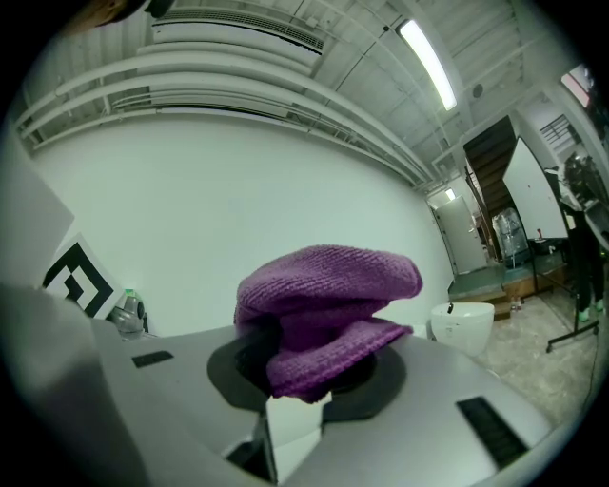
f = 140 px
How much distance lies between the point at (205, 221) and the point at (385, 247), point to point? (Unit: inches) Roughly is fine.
57in
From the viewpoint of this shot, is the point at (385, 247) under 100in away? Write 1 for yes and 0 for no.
1
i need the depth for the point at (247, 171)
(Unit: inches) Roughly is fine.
35in
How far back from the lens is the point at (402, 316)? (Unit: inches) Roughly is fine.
42in
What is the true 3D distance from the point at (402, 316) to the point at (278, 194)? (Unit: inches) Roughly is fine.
58in
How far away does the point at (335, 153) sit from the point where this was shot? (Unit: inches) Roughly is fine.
60in
